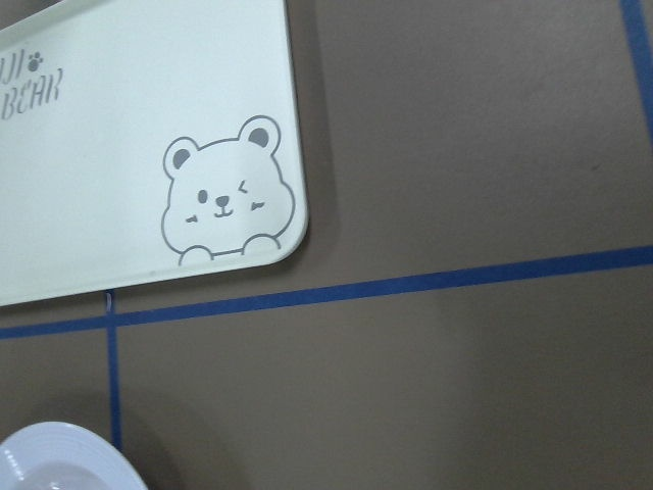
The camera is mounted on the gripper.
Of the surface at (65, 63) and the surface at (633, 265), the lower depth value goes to the surface at (633, 265).
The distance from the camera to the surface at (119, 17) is 41.3 cm.
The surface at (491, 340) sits 27.4 cm from the camera.
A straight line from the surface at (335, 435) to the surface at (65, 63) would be 40.1 cm long.
